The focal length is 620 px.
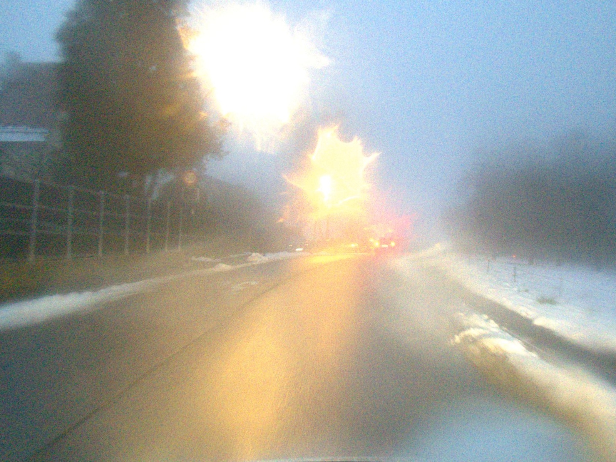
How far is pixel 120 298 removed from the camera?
1338 cm

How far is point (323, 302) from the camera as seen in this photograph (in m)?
12.8

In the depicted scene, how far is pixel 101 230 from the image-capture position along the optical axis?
18.6m

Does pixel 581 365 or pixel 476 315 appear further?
pixel 476 315

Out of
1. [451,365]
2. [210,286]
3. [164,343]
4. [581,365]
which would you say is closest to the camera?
[581,365]

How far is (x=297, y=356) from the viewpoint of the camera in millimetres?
7469

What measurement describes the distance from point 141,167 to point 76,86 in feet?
12.5

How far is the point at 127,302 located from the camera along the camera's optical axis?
1272 cm

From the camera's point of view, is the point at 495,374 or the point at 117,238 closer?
the point at 495,374

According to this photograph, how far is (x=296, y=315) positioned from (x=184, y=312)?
209 cm

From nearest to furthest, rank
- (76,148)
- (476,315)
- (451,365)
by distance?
1. (451,365)
2. (476,315)
3. (76,148)

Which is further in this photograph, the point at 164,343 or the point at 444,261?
the point at 444,261

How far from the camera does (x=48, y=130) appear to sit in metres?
32.8

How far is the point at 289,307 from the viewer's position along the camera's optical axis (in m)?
12.0

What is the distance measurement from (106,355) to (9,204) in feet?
25.8

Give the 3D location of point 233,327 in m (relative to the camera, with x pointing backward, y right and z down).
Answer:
(-9.47, -1.12, 1.40)

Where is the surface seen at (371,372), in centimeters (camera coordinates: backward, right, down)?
(-673, 69, 147)

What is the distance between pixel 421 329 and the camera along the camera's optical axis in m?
9.33

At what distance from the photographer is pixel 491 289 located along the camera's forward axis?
13597 mm

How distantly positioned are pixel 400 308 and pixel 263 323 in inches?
126

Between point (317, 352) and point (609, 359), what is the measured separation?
11.0ft

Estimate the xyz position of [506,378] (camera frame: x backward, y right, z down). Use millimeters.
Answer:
(-6328, 2043, 1447)

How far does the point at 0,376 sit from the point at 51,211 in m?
9.80
